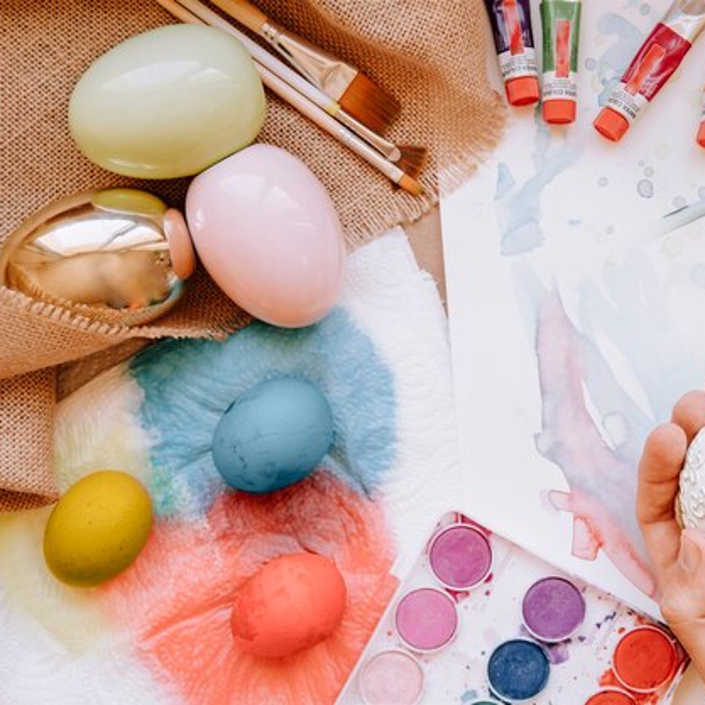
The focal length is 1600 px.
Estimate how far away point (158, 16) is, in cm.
72.2
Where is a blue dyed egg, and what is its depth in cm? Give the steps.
Pixel: (273, 435)
Opposite edges: (220, 474), (323, 396)
Size in pixels = √((323 - 220)² + (474 - 396)²) = 129 px
Real size ≈ 5.6 cm
Distance = focal length · real size / size in pixels = 1600 · 5.6 / 129 = 69.5 cm
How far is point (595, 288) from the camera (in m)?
0.745
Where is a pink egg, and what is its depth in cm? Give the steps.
Pixel: (269, 235)
Opposite edges: (225, 159), (318, 320)
Size in pixels = √((318 - 225)² + (320 - 159)²) = 186 px
Real size ≈ 8.0 cm
Distance = focal length · real size / size in pixels = 1600 · 8.0 / 186 = 68.8 cm
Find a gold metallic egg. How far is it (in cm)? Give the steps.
Pixel: (102, 256)
Opposite edges: (0, 256), (193, 256)
Size in pixels = 193 - 0 = 193 px
Real size ≈ 8.2 cm
Distance = focal length · real size / size in pixels = 1600 · 8.2 / 193 = 68.0 cm
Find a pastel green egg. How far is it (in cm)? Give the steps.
Pixel: (168, 103)
Opposite edges: (70, 127), (259, 80)
Size in pixels = √((259 - 70)² + (127 - 80)²) = 195 px
Real size ≈ 8.3 cm
Distance = focal length · real size / size in pixels = 1600 · 8.3 / 195 = 68.1 cm
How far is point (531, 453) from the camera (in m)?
0.734
